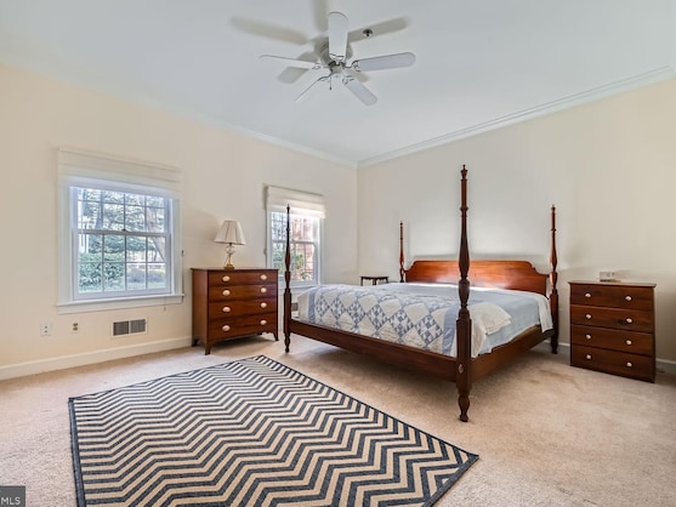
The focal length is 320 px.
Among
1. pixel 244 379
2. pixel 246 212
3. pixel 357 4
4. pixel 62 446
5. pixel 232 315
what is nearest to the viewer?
pixel 62 446

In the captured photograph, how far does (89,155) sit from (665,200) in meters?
5.60

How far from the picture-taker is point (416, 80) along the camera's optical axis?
322 cm

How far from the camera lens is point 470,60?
113 inches

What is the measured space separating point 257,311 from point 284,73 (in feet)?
8.65

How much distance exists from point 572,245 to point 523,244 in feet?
1.61

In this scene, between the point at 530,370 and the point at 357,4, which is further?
the point at 530,370

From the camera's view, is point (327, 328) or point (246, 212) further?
point (246, 212)

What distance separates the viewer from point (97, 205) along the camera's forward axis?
331 cm

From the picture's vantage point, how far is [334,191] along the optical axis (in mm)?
5627

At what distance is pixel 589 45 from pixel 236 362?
14.0ft

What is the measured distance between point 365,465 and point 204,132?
3984mm

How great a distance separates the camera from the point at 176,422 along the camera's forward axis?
207cm

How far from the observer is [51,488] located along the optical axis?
1.45 metres

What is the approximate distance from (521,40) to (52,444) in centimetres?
424

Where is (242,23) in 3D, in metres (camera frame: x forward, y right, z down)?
(2.41, -0.72, -1.72)

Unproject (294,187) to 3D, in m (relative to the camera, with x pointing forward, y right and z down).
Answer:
(5.01, -0.69, -1.03)

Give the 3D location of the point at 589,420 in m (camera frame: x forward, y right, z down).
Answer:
(2.18, 1.65, 1.10)

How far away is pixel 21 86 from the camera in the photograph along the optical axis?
9.34ft

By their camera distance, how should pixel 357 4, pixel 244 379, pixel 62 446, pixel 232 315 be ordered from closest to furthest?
1. pixel 62 446
2. pixel 357 4
3. pixel 244 379
4. pixel 232 315

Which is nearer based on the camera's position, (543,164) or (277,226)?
(543,164)

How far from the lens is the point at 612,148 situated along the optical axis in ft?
11.3

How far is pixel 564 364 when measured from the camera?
3.31 m
